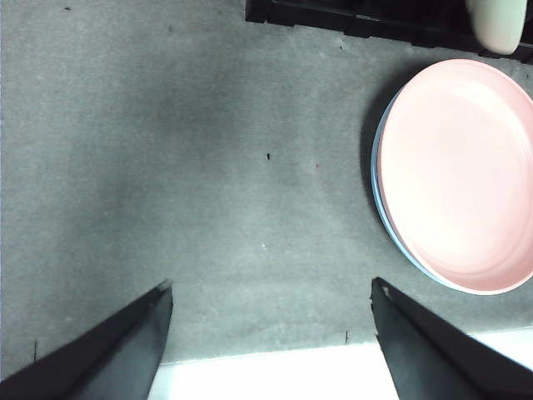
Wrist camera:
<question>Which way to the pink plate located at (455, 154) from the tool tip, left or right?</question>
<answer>right</answer>
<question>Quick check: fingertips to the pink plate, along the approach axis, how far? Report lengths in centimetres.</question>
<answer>23.6</answer>
